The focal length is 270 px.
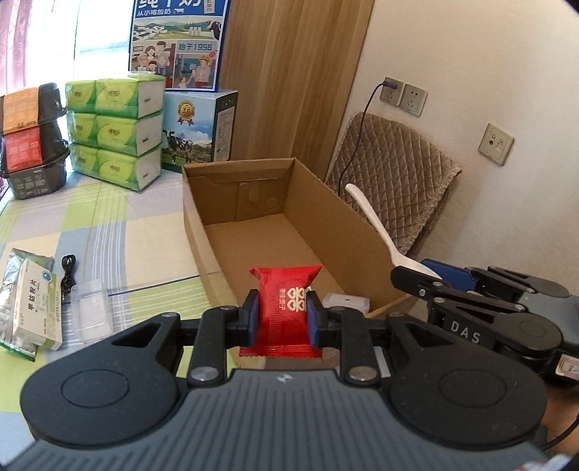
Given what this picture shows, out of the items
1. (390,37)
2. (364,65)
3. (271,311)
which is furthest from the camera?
(364,65)

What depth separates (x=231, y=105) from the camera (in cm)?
59.7

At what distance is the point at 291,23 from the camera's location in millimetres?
621

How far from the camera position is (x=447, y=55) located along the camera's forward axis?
54.8cm

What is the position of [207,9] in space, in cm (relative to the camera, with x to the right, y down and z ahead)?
(-16.7, -47.7, 42.2)

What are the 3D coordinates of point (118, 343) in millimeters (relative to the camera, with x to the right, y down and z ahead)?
(-53, 36, 69)

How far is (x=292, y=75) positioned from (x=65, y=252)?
767 millimetres

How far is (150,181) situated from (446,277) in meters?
0.61

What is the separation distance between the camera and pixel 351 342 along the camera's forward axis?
0.248 ft

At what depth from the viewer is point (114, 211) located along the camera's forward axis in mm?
476

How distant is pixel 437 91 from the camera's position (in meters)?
0.62

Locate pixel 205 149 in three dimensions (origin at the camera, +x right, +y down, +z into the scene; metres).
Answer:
(-0.181, -0.185, 0.585)

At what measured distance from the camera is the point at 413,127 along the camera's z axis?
72.4 cm

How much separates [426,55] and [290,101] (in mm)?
469

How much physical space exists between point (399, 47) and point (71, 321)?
1.07m

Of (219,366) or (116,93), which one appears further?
(116,93)

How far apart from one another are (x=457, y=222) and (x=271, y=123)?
648 millimetres

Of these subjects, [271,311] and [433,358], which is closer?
[433,358]

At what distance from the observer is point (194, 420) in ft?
0.14

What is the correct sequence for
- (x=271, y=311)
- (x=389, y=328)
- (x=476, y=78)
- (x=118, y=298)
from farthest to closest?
1. (x=476, y=78)
2. (x=118, y=298)
3. (x=271, y=311)
4. (x=389, y=328)

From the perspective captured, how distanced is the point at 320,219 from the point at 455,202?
1.559ft

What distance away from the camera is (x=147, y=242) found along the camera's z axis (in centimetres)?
43.7

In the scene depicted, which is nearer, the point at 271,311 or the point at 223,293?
the point at 271,311
